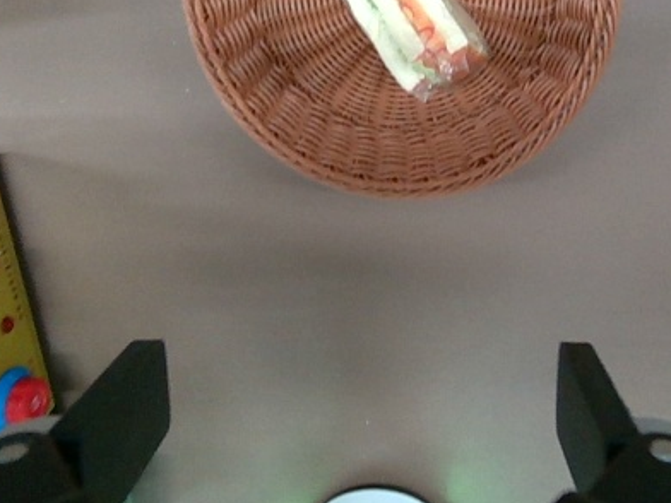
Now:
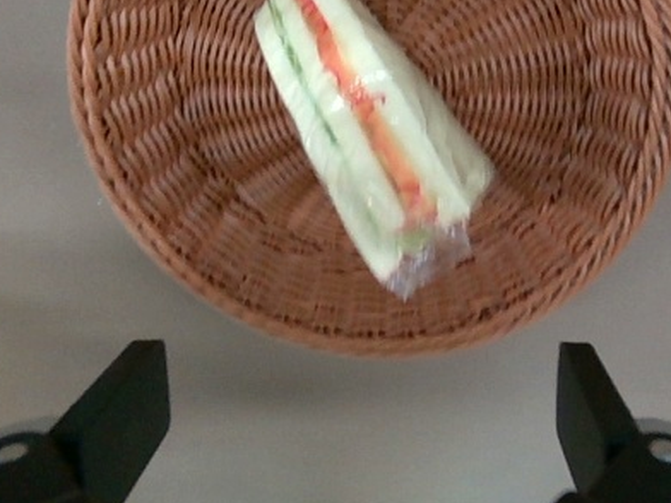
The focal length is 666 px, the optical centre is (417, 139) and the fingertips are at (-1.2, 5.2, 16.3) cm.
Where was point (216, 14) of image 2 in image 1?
out of view
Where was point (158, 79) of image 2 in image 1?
out of view
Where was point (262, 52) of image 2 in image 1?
out of view
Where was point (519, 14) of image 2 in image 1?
out of view
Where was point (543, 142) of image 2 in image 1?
[524, 33]
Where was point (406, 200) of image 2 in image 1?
[424, 37]
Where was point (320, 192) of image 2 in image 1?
[358, 72]
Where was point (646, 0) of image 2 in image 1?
out of view
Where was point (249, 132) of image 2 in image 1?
[305, 27]
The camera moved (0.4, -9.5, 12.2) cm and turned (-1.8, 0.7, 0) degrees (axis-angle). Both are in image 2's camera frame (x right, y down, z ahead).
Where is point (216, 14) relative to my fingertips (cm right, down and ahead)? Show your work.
Match in image 1: out of view, so can't triangulate
Depth ≈ 34.2 cm
Right of the camera = (x − centre x) × depth / focal length = (216 − 417) × 34.2 / 666 = -10.3 cm
Down from the camera = (y − centre y) × depth / focal length = (14 − 139) × 34.2 / 666 = -6.4 cm
Offset = (right, down, depth) − fingertips = (-10.3, -6.4, 34.2) − (-1.2, 5.2, 16.3) = (-9.1, -11.6, 17.9) cm
Between the fingers? no
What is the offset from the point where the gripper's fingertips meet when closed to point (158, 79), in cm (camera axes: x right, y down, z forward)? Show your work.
Match in image 1: out of view, so can't triangulate
Depth ≈ 35.0 cm
Right of the camera = (x − centre x) × depth / focal length = (158 − 417) × 35.0 / 666 = -13.6 cm
Down from the camera = (y − centre y) × depth / focal length = (79 − 139) × 35.0 / 666 = -3.2 cm
Offset = (right, down, depth) − fingertips = (-13.6, -3.2, 35.0) − (-1.2, 5.2, 16.3) = (-12.4, -8.4, 18.7) cm
Between the fingers? no
